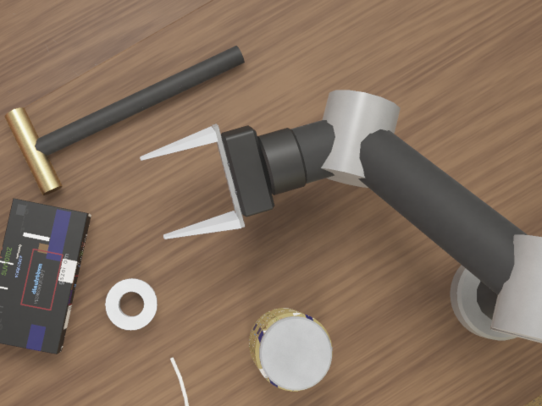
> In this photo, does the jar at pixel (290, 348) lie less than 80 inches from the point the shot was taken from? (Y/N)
Y
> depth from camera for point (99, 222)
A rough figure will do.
40 inches
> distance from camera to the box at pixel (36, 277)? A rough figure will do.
38 inches
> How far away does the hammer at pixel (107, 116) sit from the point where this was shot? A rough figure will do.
39 inches
